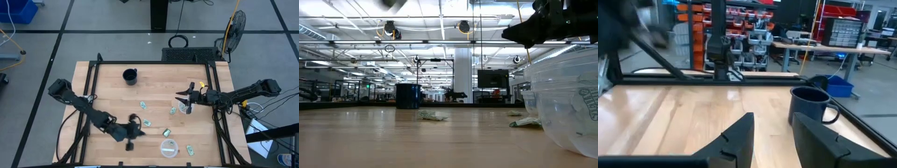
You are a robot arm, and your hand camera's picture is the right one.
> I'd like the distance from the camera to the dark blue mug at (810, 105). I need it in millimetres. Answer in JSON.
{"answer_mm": 413}
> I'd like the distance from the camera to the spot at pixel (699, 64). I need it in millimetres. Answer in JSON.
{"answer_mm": 2756}
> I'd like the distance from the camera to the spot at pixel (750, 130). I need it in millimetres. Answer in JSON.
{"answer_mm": 84}
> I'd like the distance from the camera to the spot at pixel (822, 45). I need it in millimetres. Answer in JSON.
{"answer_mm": 2581}
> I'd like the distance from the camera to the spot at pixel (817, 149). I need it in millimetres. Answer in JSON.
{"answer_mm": 70}
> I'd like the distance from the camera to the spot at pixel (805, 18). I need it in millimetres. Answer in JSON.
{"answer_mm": 3862}
